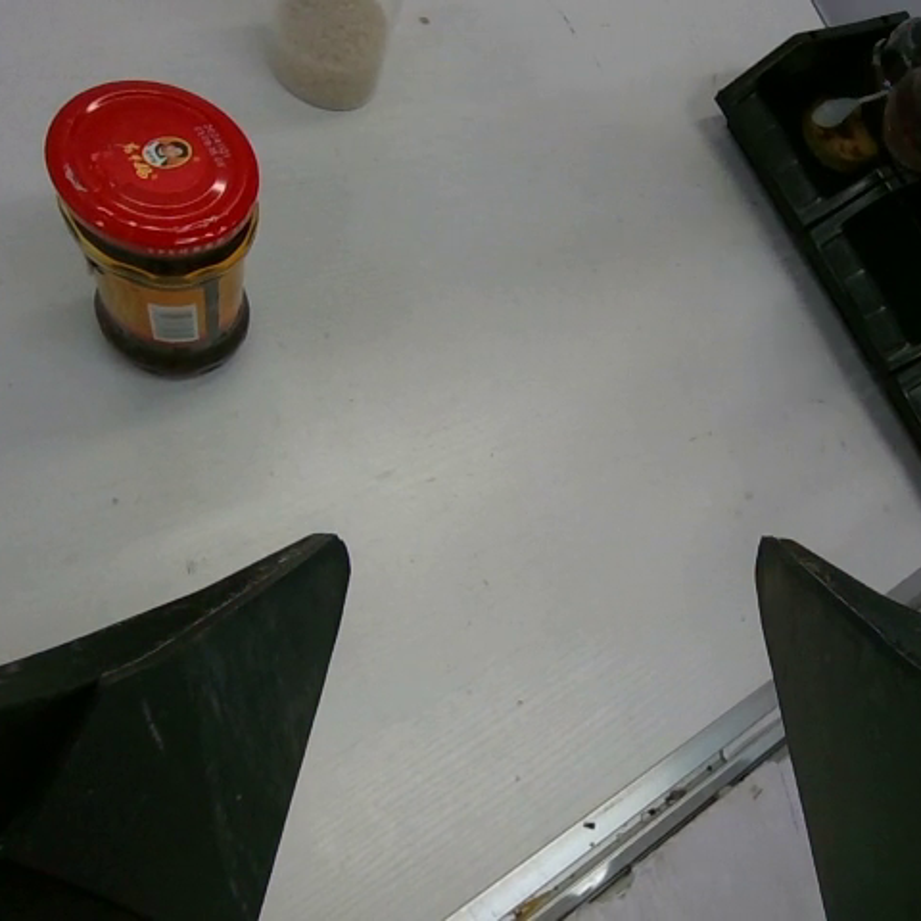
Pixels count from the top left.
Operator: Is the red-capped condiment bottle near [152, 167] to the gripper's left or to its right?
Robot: Hmm, left.
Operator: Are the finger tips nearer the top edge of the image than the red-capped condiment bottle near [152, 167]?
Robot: No.
